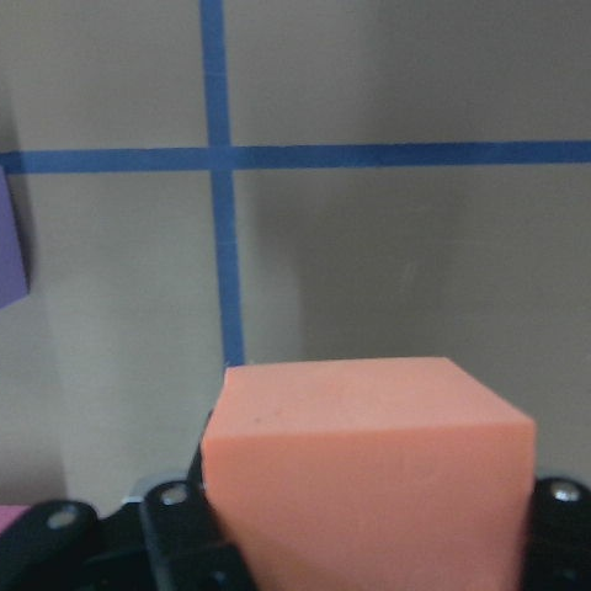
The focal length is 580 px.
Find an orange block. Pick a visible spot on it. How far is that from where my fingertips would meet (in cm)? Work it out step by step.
Where the fingertips would meet: at (348, 433), depth ≈ 15.9 cm
Orange block: at (377, 474), depth ≈ 10.5 cm
Ahead = object depth - fingertip depth = 10.5 - 15.9 = -5.4 cm
Right of the fingertips ≈ 0.1 cm
Down from the fingertips ≈ -0.6 cm
Distance = √(ahead² + right² + down²) = √((-5.4)² + 0.1² + (-0.6)²) = 5.4 cm
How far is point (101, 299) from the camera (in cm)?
26.7
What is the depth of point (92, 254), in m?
0.262
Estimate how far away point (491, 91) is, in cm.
24.7
